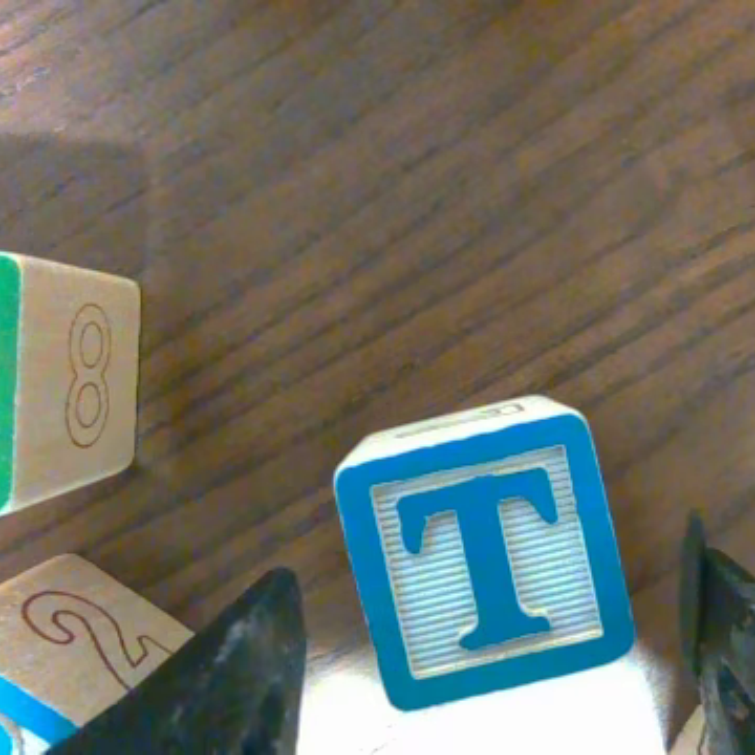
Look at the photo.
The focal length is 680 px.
### Up or down, going by the wrist camera, to point the end effector at the blue-edged block at (x=475, y=514)?
1: up
2: down
1

